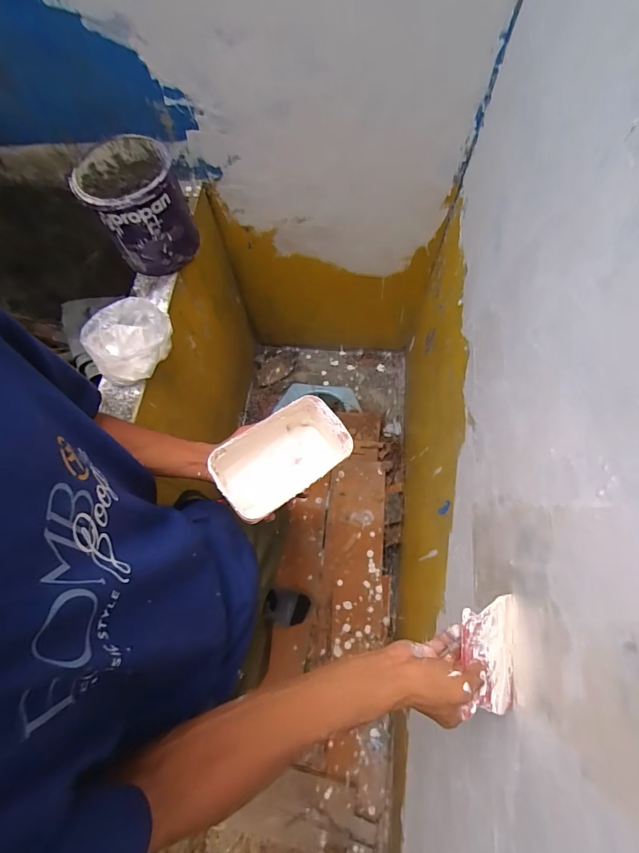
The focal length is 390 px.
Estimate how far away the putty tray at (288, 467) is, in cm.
55.5
